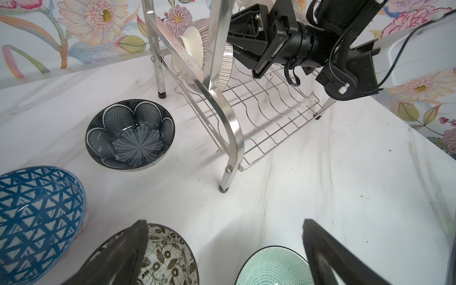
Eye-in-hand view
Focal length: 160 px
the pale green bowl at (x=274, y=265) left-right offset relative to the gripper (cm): 6.6 to the right
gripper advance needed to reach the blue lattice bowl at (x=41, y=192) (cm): 9.3
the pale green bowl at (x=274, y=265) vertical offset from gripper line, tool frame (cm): 14.8 down
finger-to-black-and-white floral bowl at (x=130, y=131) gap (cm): 24.8
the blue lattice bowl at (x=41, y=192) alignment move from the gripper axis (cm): 23.1 to the left, then 6.0 down
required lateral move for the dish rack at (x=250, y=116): right
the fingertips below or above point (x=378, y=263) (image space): above
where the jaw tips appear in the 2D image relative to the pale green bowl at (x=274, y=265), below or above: above
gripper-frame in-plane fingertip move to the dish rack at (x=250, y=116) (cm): 6.3 to the right, then 3.6 down
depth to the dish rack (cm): 37.3
